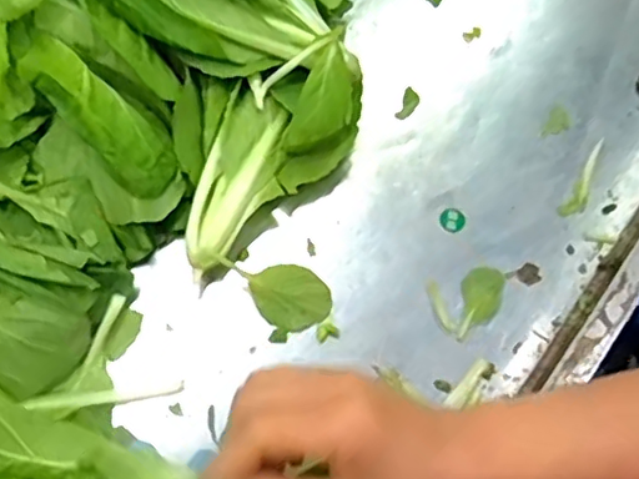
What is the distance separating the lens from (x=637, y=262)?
17.99 inches

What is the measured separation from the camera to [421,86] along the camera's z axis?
523mm

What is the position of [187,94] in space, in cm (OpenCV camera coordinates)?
(-8.3, -9.1, 45.1)

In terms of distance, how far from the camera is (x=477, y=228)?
488 mm

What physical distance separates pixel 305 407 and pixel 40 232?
0.754 ft

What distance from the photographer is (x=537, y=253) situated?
483 millimetres

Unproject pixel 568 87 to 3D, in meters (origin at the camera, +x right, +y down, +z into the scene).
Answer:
(0.178, -0.108, 0.528)

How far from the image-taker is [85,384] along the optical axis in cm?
42.2

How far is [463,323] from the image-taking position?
1.522ft

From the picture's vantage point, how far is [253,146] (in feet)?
1.501

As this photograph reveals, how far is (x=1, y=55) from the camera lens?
417 millimetres

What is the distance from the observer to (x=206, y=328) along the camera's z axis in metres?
0.451

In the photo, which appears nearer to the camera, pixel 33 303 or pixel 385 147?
pixel 33 303

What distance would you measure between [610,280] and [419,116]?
166 mm

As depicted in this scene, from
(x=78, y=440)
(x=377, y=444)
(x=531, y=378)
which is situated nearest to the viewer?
(x=377, y=444)

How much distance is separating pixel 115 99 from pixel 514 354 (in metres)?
0.290

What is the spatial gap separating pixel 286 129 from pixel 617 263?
0.753 feet

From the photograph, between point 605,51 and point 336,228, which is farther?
point 605,51

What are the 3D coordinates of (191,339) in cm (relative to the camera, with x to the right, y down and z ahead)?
(-8.0, 6.3, 44.8)

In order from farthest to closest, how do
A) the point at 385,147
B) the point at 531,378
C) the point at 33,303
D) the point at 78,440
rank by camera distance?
the point at 385,147 > the point at 531,378 > the point at 33,303 > the point at 78,440

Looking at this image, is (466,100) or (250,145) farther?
(466,100)

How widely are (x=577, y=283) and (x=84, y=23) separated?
0.349 metres

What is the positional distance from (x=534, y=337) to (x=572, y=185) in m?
0.114
